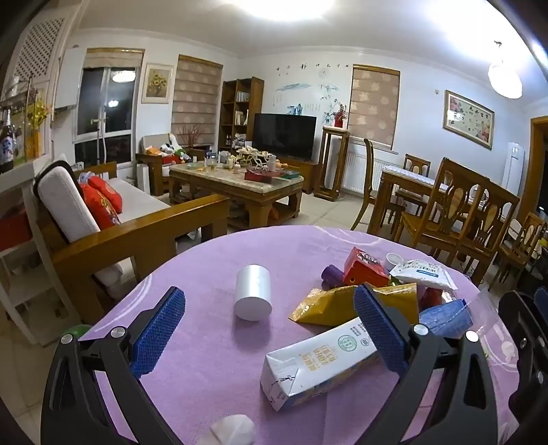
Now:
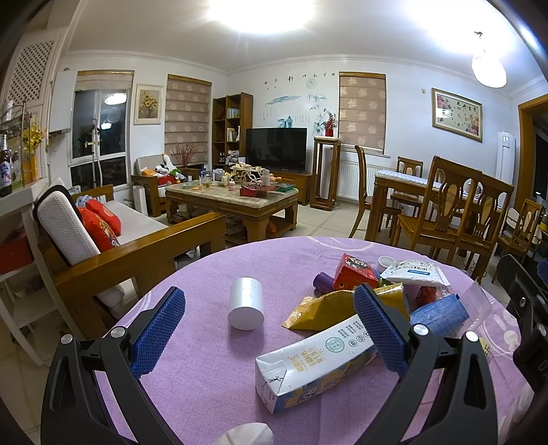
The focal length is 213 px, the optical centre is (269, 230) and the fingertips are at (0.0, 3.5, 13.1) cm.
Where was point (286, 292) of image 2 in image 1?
[293, 282]
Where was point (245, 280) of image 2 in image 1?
[253, 268]
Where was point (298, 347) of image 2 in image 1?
[309, 343]
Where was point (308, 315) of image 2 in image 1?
[317, 309]
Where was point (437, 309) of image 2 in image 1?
[444, 312]
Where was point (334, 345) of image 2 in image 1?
[346, 343]
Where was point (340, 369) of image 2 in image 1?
[351, 369]
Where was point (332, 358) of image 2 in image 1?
[344, 357]
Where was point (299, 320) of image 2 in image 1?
[307, 314]
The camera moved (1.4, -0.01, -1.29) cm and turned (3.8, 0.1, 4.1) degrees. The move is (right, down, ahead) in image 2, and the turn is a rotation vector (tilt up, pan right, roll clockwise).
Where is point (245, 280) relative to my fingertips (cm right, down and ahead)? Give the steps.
Match in image 1: (253, 268)
Lens distortion: small
Without the rotation = (253, 268) rotated by (-3.8, -0.1, -4.1) degrees = (256, 284)
Disparity in x = 256 - 245 = 11 px
Pixels from centre = 256 - 269 = -13 px
Depth = (focal length * move right - pixels from centre * move ahead) / disparity = (213 * 1.4 - (-13) * (-1.29)) / 11 = (298.2 - 16.77) / 11 = 281.43 / 11 = 25.6 cm
Right of the camera ≈ -3.0 cm
Down from the camera ≈ 6.2 cm
From the fingertips = (right, down, depth) - fingertips = (-3.0, 6.2, 25.6) - (0.0, 3.5, 13.1) = (-3.0, 2.7, 12.5) cm
Between the fingers? no
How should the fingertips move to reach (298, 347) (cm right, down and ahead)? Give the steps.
Match in image 1: (309, 343)
Lens distortion: too large to triangulate
Depth by eye ≈ 14.7 cm
Right of the camera ≈ 2.2 cm
Down from the camera ≈ 9.1 cm
From the fingertips = (right, down, depth) - fingertips = (2.2, 9.1, 14.7) - (0.0, 3.5, 13.1) = (2.2, 5.6, 1.6) cm
Between the fingers? no
